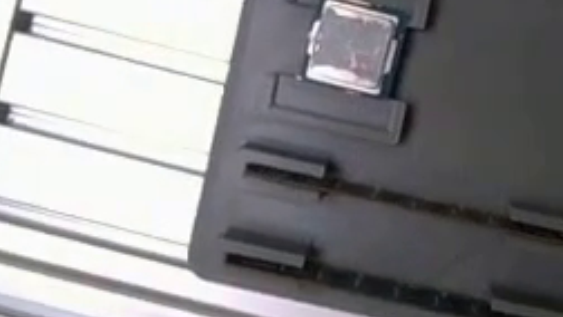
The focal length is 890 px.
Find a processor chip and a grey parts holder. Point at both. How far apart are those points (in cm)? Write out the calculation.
Processor chip: pixel (354, 36), depth ≈ 34.9 cm
Grey parts holder: pixel (494, 199), depth ≈ 36.2 cm
Offset in the image plane ≈ 8.7 cm
Depth offset = 36.2 − 34.9 = 1.3 cm
Distance = √(offset in the image plane² + depth offset²) = √(8.7² + 1.3²) = 8.8 cm
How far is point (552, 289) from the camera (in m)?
0.36
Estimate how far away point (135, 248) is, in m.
0.37
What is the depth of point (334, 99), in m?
0.35
